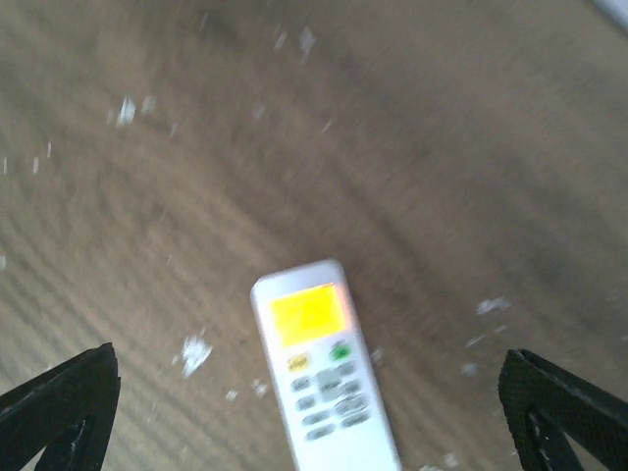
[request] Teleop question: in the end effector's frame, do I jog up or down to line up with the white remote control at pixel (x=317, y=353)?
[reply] Down.
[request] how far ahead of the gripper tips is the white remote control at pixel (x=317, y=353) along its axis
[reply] 4.0 in.
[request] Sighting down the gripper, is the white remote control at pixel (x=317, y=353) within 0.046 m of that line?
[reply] No.
